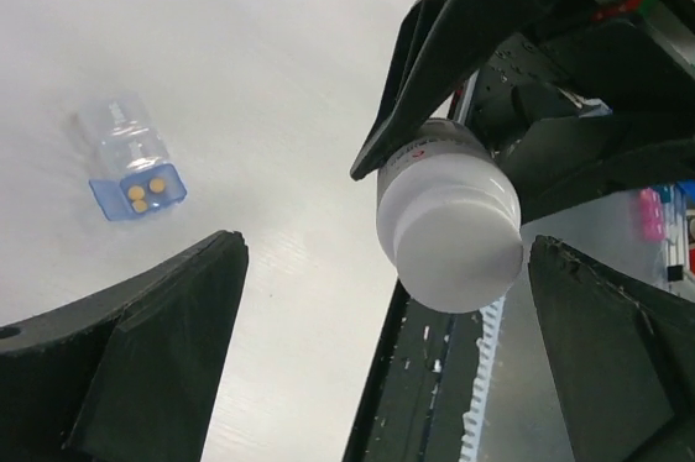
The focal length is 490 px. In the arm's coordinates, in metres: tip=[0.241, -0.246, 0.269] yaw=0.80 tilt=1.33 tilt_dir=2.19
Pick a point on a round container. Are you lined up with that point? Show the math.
Round container: pixel (447, 203)
Where the gripper would land if lowered straight down: (385, 241)
Offset right in the image ≈ 0.006 m
Offset up in the image ≈ 0.008 m
Image right, in the arm's axes = (cos(yaw), sin(yaw)) = (cos(0.80), sin(0.80)) = (0.697, 0.717)
Image up, in the arm's axes = (-sin(yaw), cos(yaw)) = (-0.717, 0.697)
Move = offset right × image right + offset up × image up = 0.006 × (0.697, 0.717) + 0.008 × (-0.717, 0.697) = (-0.002, 0.010) m
Goal = tip + move = (0.241, -0.246) + (-0.002, 0.010) = (0.239, -0.236) m
Distance to move = √((-0.002)² + 0.010²) = 0.010 m
Lined up (within 0.02 m)? 0.010 < 0.02, so yes
